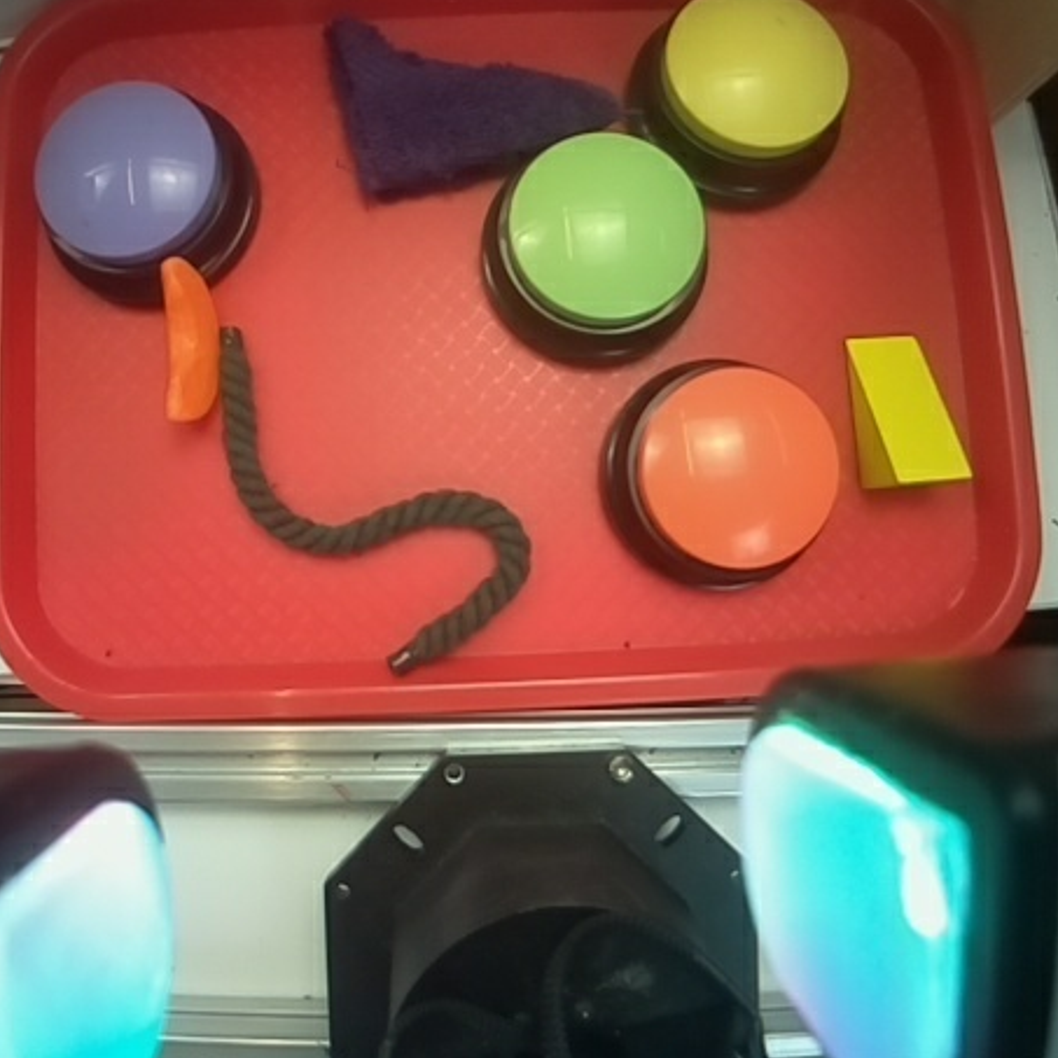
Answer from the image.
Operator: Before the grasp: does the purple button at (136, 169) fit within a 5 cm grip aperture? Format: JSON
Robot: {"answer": false}
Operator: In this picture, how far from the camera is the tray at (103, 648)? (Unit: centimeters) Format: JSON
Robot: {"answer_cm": 29.2}
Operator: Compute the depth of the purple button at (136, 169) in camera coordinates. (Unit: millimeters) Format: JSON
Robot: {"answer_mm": 273}
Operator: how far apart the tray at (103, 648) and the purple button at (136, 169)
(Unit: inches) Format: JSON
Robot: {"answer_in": 7.0}
